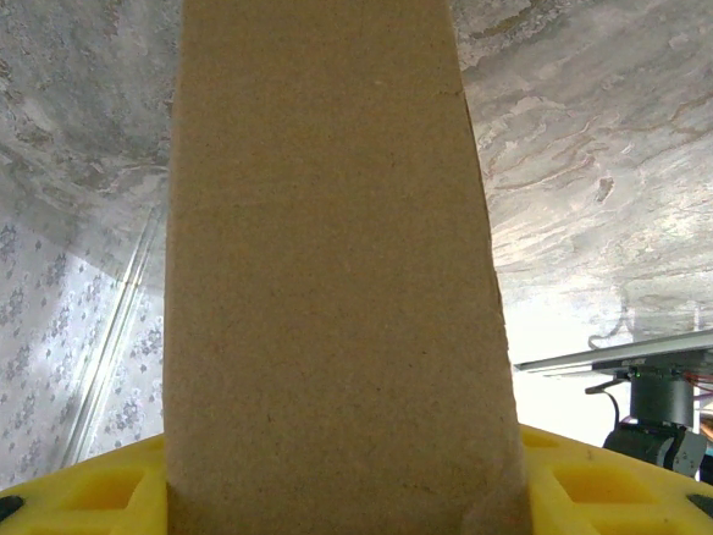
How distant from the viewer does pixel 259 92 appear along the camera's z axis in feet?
0.262

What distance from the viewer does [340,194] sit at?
0.076m

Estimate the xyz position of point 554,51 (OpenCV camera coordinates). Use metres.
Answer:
(0.064, -0.069, 0.153)

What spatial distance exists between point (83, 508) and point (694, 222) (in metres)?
0.275

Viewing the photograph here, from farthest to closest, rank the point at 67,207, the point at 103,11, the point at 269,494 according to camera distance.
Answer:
the point at 67,207
the point at 103,11
the point at 269,494

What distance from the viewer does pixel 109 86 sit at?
22.6cm

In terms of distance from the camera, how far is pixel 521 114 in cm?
18.6

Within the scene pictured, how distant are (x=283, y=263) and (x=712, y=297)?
363mm

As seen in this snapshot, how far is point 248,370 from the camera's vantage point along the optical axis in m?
0.069

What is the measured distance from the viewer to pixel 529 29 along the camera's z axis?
146mm

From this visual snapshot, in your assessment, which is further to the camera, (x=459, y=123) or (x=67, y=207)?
(x=67, y=207)

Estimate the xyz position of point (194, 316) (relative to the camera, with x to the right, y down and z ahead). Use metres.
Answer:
(-0.024, 0.007, 0.071)

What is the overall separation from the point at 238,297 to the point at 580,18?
0.132 m

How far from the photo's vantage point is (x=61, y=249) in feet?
2.139

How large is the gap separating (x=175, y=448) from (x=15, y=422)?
0.739m

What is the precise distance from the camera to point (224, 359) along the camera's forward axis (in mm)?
69

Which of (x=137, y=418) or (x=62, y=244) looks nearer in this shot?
(x=62, y=244)

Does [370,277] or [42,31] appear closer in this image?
[370,277]

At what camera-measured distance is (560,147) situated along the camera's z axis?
0.201 m

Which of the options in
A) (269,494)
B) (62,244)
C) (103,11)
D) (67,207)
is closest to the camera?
(269,494)

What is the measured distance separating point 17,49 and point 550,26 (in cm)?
22.6

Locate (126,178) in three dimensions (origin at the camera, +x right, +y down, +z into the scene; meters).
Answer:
(-0.169, -0.065, 0.345)

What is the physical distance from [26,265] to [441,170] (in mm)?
665
